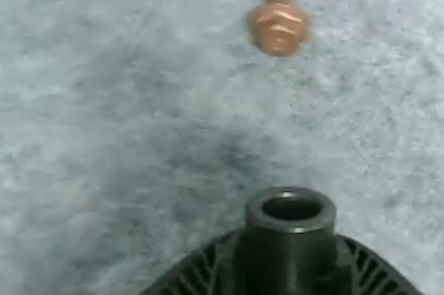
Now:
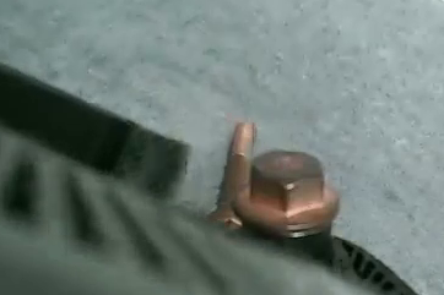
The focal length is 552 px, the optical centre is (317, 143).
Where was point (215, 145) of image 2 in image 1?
out of view
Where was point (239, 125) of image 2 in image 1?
out of view
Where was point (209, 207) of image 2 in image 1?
[251, 5]
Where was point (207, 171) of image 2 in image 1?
out of view
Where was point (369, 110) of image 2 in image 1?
out of view
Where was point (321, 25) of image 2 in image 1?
out of view
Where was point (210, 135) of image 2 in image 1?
out of view
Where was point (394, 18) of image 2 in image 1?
out of view
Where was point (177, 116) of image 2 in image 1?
out of view
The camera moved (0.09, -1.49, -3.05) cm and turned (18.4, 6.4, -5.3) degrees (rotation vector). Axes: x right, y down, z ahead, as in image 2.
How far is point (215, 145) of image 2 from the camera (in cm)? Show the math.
Same point in image 1: out of view, so can't triangulate
Estimated depth ≈ 25.6 cm
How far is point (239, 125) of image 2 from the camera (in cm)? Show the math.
Same point in image 1: out of view, so can't triangulate
Estimated depth ≈ 26.3 cm
